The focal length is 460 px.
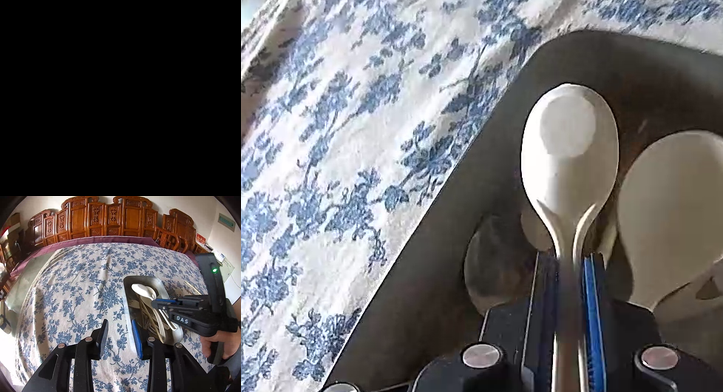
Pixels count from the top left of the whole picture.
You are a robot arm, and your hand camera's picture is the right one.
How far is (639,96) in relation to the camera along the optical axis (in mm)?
193

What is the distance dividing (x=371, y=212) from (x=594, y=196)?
15.6cm

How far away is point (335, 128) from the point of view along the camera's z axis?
29.8cm

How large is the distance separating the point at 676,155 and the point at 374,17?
0.28 meters

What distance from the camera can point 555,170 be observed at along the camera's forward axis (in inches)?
5.14

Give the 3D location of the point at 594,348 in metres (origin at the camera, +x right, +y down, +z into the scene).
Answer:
(0.021, 0.031, 0.086)

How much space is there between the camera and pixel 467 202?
183mm

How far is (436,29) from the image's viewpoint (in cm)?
30.9

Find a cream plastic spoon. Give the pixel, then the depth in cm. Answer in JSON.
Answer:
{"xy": [567, 160], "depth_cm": 13.0}

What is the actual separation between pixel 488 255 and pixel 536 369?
113 mm

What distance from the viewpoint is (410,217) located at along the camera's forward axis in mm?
239

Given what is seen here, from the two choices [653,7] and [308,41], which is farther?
[308,41]

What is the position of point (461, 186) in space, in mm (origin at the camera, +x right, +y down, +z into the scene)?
(-8, -4, 177)

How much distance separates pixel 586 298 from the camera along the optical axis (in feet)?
0.35

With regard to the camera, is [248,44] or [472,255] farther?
[248,44]

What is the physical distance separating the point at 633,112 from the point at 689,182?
5.0 centimetres

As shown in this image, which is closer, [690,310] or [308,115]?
[690,310]

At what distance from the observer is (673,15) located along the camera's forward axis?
239 mm
